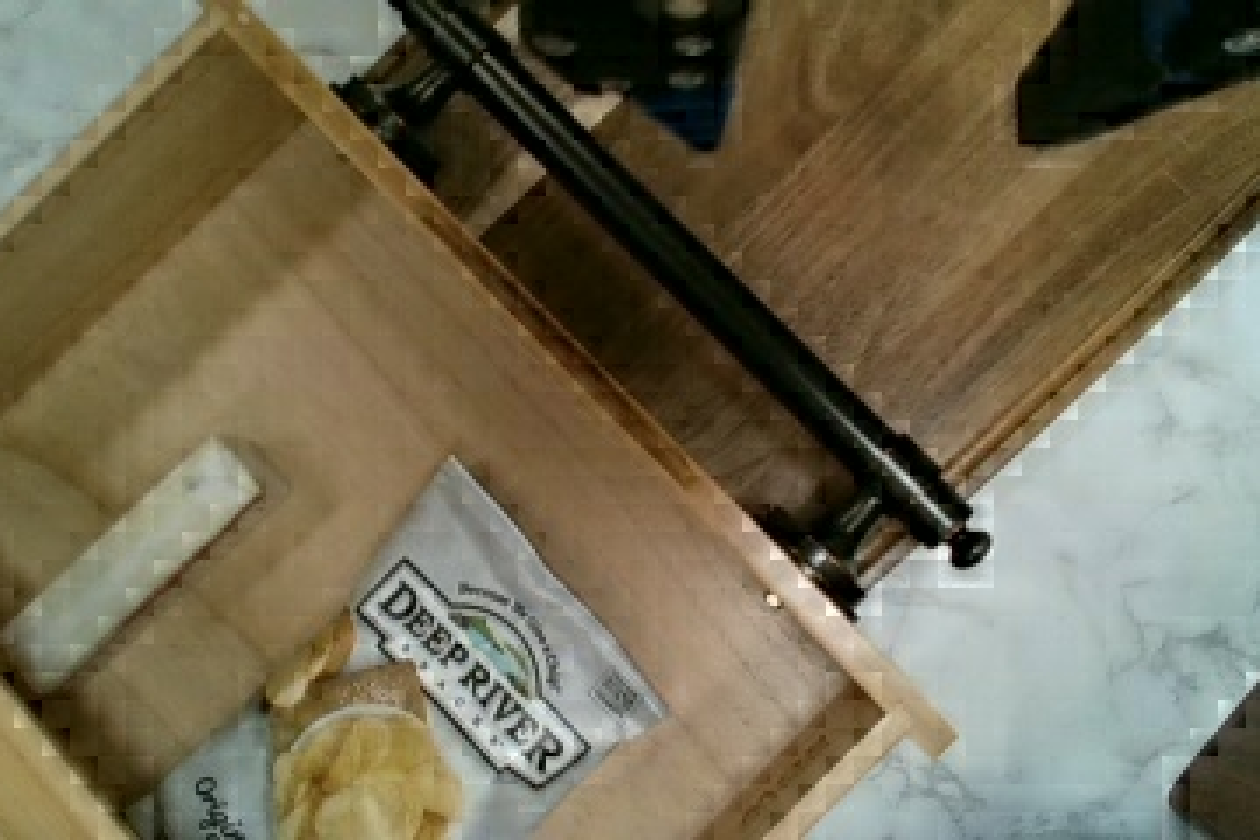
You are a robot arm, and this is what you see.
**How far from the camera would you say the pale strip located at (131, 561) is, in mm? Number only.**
409

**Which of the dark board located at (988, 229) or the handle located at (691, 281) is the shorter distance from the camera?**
handle

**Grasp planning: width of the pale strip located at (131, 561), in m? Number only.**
0.031

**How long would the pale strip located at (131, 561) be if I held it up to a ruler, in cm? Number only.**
11.5

